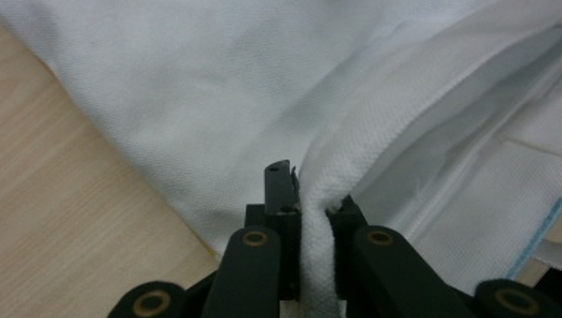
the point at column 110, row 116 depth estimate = 152 millimeters
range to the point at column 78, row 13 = 166 millimeters
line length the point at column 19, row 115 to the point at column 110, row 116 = 45 millimeters
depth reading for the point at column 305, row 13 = 174 millimeters
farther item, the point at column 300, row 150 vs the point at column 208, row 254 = the point at column 300, row 150
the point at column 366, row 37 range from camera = 176 millimeters
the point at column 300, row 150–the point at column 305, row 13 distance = 75 millimeters
